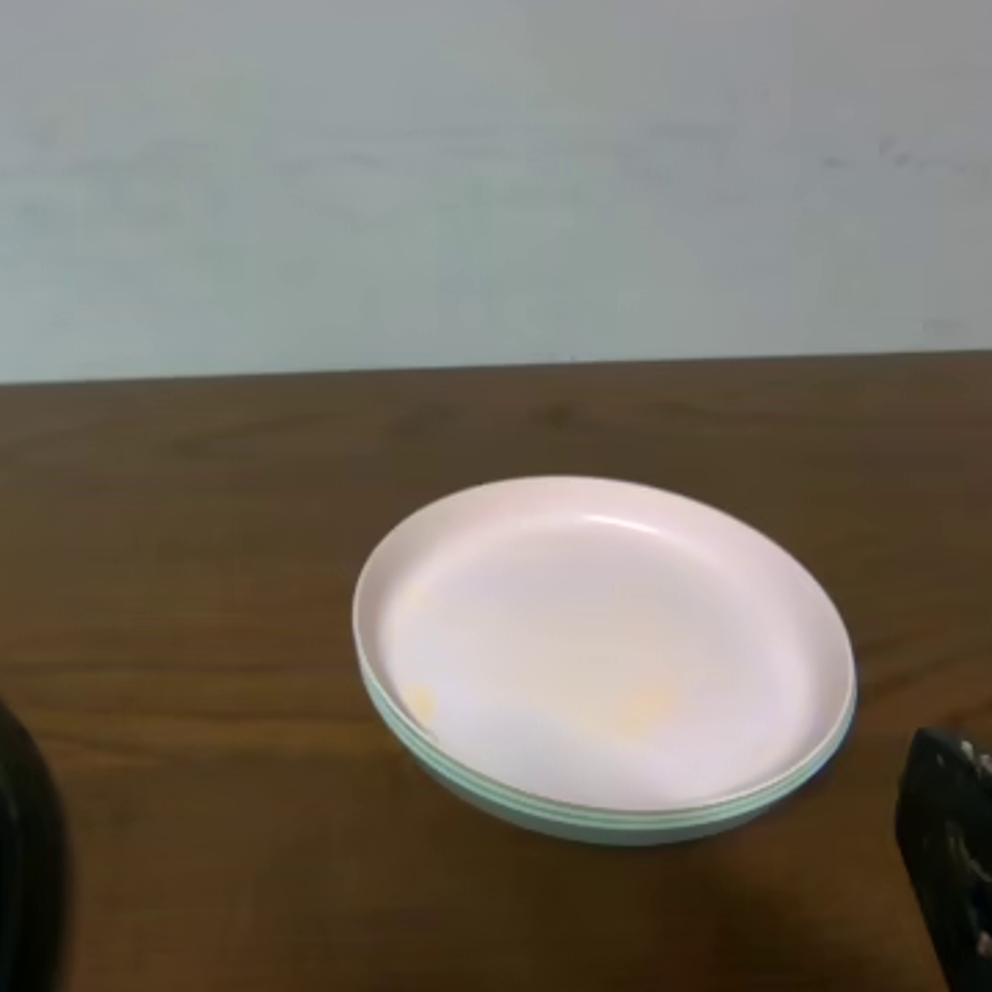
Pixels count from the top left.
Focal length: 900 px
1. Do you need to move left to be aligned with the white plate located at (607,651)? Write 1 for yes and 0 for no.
0
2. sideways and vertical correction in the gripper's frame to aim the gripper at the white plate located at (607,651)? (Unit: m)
right: 0.069 / down: 0.133
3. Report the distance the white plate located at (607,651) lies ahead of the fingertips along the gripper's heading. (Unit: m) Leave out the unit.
0.225
